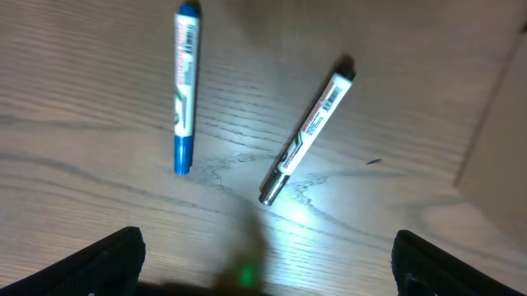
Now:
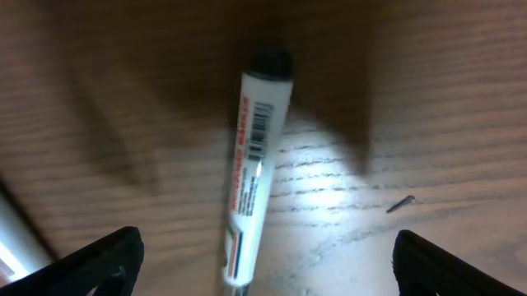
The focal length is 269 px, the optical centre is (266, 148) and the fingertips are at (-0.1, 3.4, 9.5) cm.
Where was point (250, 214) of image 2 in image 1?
[311, 134]
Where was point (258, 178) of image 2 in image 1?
[322, 118]
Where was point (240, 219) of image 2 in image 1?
[304, 136]
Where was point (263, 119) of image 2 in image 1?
[336, 93]
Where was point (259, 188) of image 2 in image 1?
[320, 124]
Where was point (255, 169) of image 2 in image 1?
[323, 114]
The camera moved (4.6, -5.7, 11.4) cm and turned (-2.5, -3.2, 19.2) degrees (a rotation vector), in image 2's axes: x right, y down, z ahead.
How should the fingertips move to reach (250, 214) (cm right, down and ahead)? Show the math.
In image 1: (311, 134)
Lens distortion: small
Without the rotation = (311, 134) rotated by (2.5, 3.2, -19.2) degrees = (317, 105)
Disparity in y = 105 - 214 = -109 px
Pixels from centre = 105 - 148 = -43 px
Depth = (focal length × move down - pixels from centre × move ahead) / disparity = (269 × (-5.7) - (-43) × 11.4) / (-109) = (-1533.3 - (-490.2)) / (-109) = -1043.1 / (-109) = 9.6 cm
Right of the camera = (x - centre x) × depth / focal length = (250 - 266) × 9.6 / 269 = -0.6 cm
Down from the camera = (y - centre y) × depth / focal length = (214 - 148) × 9.6 / 269 = 2.4 cm
Offset = (right, down, depth) - fingertips = (-0.6, 2.4, 9.6) - (-0.1, 3.4, 9.5) = (-0.5, -1.0, 0.1) cm
Would the fingertips close on that exact spot? yes
